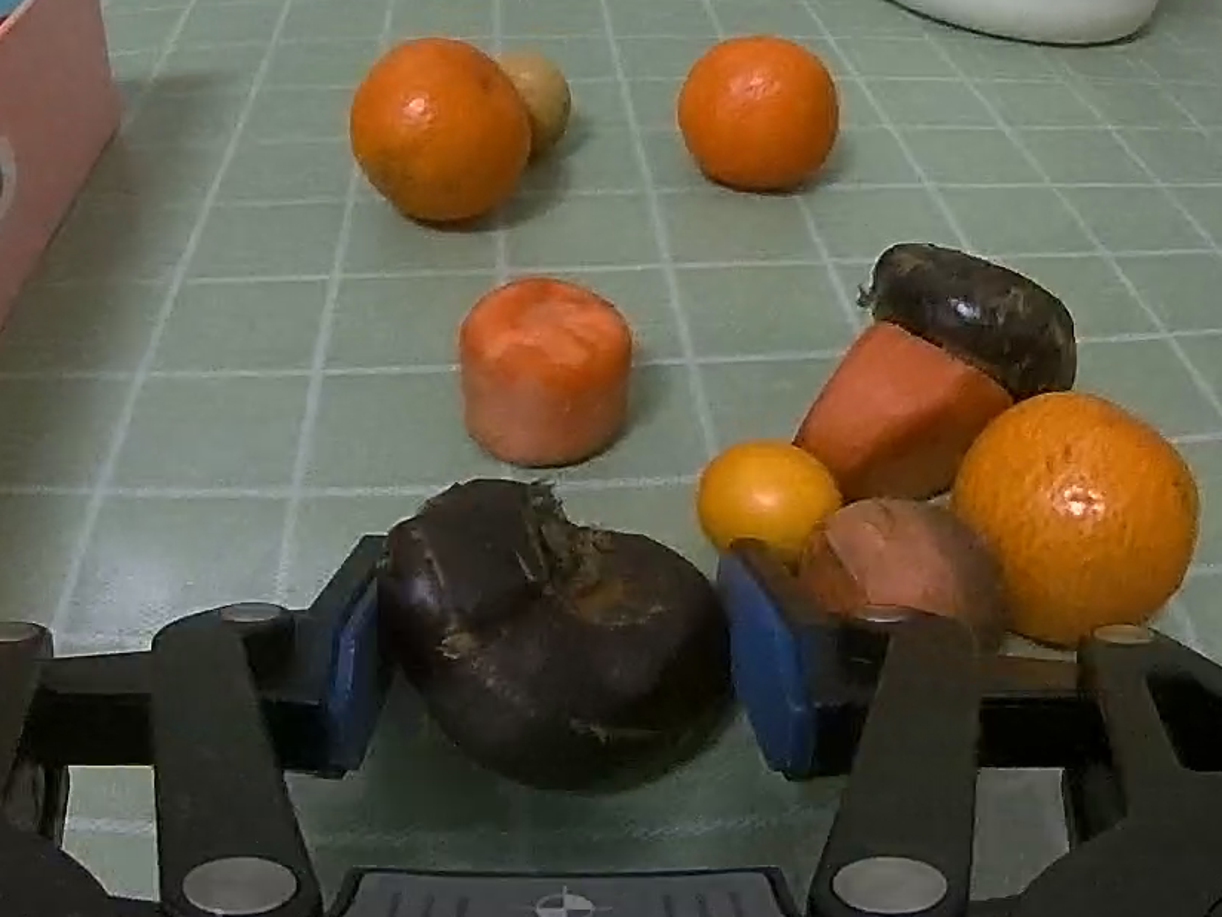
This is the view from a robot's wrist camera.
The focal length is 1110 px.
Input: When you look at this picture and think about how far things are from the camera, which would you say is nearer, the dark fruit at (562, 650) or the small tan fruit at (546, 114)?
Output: Of the dark fruit at (562, 650) and the small tan fruit at (546, 114), nearest the camera position is the dark fruit.
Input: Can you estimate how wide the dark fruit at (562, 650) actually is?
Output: The breadth of the dark fruit at (562, 650) is about 0.044 metres.
